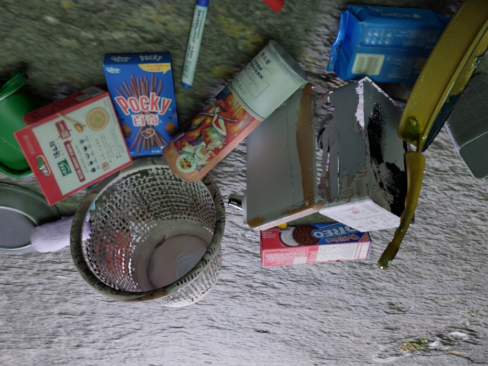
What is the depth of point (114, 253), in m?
0.827
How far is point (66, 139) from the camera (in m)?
0.610
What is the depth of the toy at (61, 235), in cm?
81.0
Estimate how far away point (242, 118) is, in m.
0.611
